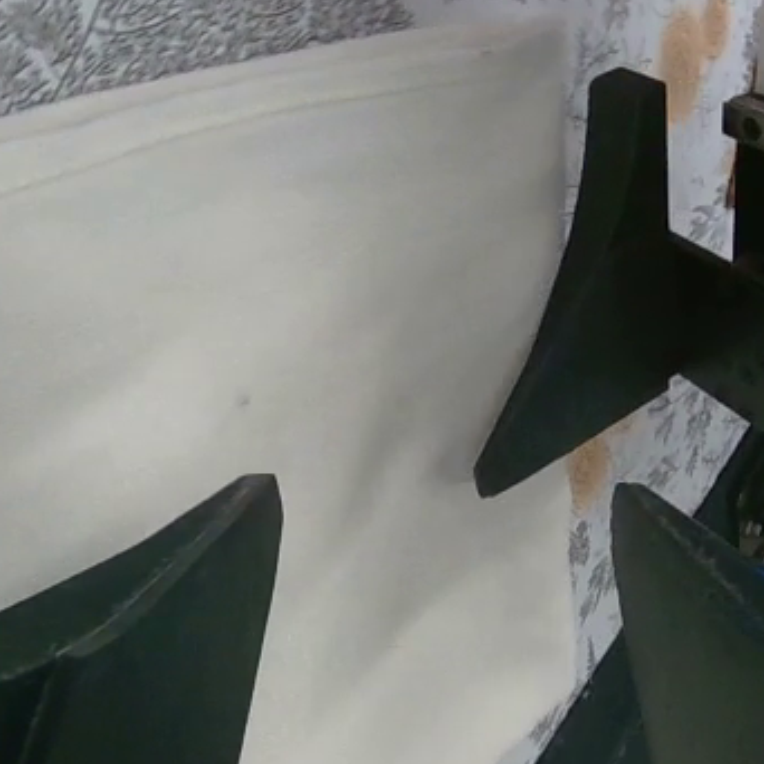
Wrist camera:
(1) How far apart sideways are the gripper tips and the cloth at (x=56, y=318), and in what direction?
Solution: 7.4 centimetres left
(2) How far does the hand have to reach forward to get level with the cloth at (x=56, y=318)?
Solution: About 3.5 centimetres
